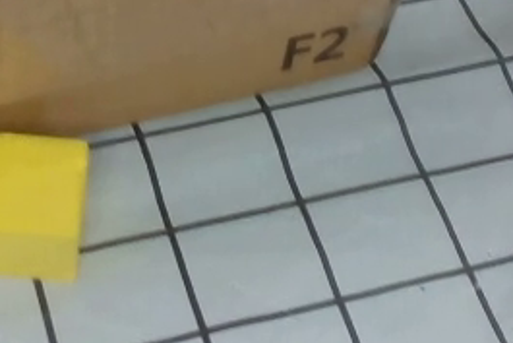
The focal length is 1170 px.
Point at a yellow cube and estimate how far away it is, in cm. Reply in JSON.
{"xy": [26, 185], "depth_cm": 36.6}
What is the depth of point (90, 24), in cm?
35.7
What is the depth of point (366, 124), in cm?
43.6
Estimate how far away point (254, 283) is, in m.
0.40
